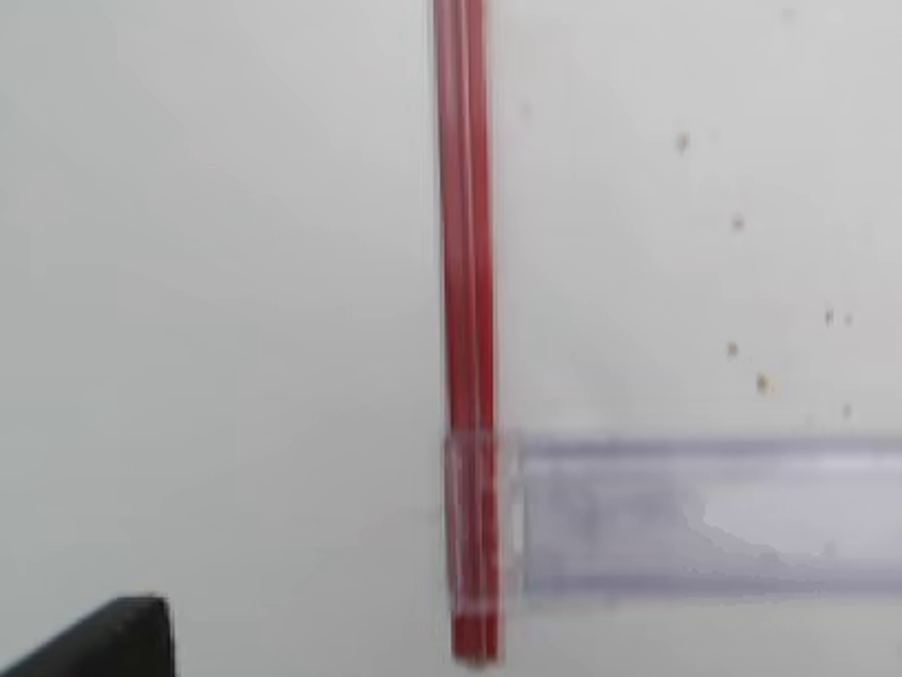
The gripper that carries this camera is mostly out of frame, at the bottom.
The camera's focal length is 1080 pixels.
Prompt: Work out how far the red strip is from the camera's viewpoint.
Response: ~22 centimetres

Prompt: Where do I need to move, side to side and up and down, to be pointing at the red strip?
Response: 2 centimetres left / 4 centimetres up

